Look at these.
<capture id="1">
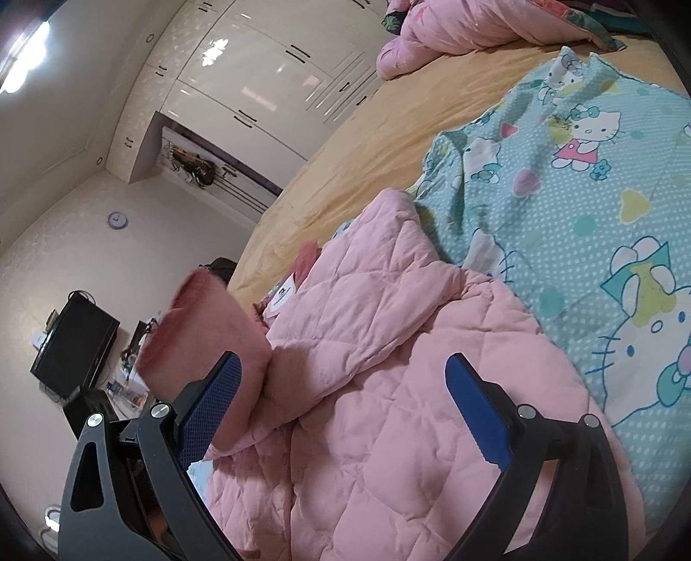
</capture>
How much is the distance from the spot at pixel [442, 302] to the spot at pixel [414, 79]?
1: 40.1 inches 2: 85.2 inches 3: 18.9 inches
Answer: 1
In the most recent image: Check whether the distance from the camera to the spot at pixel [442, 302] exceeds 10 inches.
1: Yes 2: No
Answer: 2
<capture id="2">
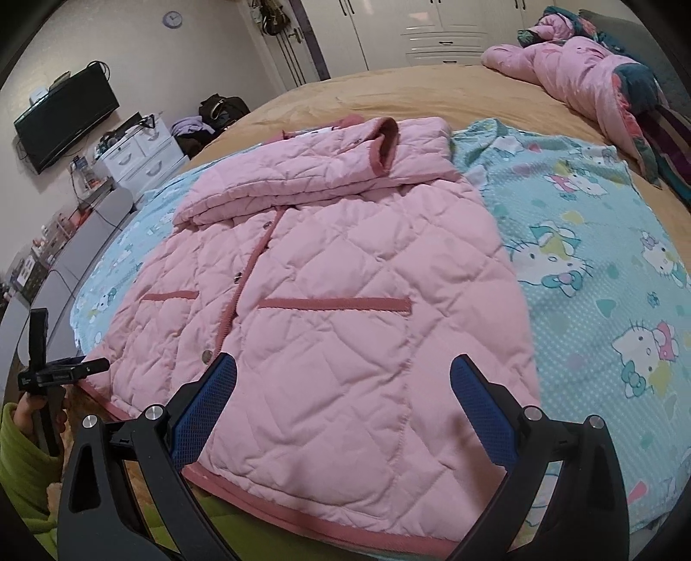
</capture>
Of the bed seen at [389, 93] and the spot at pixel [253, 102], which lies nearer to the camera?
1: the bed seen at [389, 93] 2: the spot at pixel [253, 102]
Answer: 1
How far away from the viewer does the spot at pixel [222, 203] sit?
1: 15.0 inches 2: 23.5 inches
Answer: 1
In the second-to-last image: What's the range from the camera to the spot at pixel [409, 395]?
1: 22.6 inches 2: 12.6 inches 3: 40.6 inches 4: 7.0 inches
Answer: 4
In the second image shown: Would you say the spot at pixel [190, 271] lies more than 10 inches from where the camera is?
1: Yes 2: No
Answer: 1
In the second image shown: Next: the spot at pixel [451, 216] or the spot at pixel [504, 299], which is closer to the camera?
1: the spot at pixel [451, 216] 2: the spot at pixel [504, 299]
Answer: 2
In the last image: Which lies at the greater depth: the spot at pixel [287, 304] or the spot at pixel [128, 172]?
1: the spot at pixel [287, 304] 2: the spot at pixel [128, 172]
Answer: 2
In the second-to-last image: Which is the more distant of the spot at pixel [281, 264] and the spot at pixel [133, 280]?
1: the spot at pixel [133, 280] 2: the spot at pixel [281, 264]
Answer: 1
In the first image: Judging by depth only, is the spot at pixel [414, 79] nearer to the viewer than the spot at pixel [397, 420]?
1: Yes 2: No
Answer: 2
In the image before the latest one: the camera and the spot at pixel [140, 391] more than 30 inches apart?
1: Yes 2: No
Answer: 1
